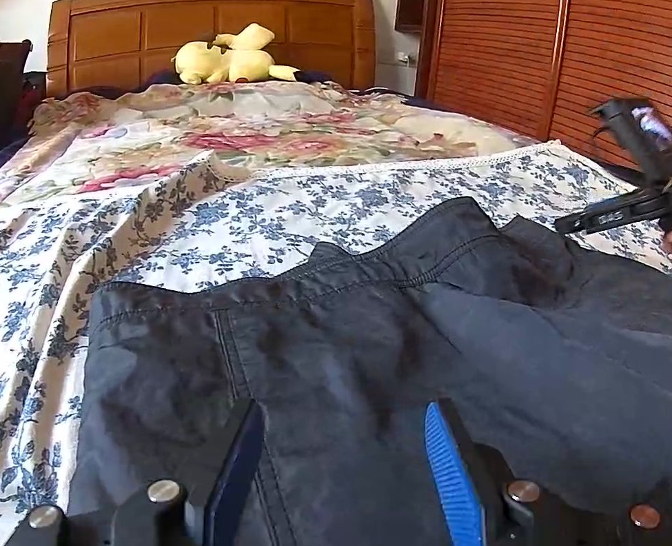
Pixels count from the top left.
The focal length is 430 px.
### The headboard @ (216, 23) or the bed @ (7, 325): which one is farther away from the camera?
the headboard

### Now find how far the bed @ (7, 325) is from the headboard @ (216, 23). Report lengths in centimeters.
about 166.9 cm

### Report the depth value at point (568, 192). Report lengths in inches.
about 27.3 in

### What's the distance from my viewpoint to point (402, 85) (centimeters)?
about 206.7 cm

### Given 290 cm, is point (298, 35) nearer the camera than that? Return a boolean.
true

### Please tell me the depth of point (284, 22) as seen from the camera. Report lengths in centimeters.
about 163.2 cm

